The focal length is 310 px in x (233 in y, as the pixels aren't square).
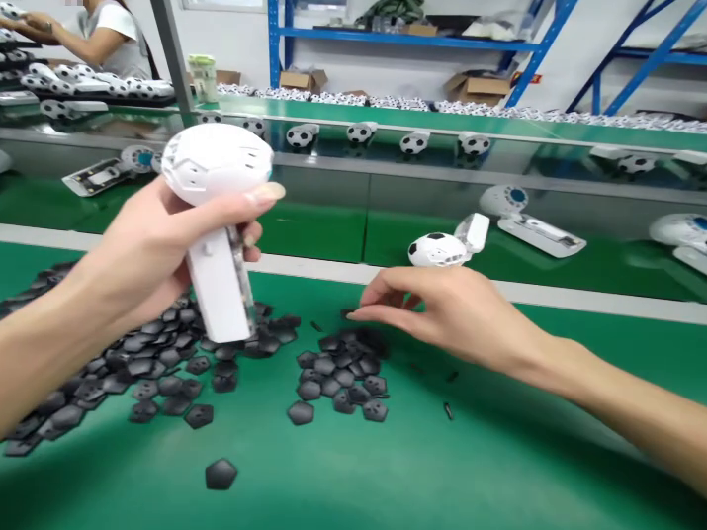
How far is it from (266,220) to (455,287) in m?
0.315

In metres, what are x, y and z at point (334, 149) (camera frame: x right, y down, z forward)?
(-0.055, -0.414, 0.811)

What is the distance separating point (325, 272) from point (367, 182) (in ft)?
1.072

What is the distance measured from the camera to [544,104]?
257.6 cm

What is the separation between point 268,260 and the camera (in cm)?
36.5

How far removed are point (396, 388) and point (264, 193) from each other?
233 mm

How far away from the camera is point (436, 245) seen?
372mm

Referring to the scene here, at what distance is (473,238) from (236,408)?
1.157ft

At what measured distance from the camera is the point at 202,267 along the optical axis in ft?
0.551

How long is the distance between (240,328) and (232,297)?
2.9 cm

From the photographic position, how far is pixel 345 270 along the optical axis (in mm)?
380

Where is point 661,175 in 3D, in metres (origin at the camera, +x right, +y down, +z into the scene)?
(0.877, -0.346, 0.997)

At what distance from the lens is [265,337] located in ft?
0.932

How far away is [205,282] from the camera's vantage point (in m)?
0.173

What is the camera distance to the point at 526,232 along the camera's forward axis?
49.4cm

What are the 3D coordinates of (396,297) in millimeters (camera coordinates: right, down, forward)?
(36, 38, 285)

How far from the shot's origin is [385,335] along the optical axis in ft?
1.013
